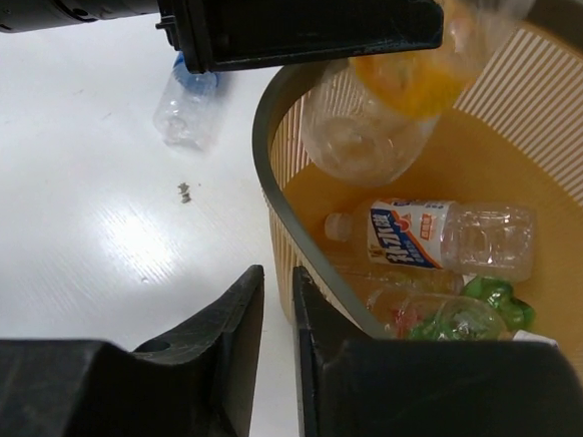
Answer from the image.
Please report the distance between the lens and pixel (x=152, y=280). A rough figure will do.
46 cm.
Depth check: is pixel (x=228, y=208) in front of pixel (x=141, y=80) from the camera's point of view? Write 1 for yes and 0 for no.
1
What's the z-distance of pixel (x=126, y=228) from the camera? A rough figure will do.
49 cm.
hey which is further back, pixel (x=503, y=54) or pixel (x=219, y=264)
Pixel (x=219, y=264).
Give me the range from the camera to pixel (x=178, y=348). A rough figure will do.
7 cm.
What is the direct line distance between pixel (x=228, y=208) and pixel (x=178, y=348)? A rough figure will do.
44 cm.
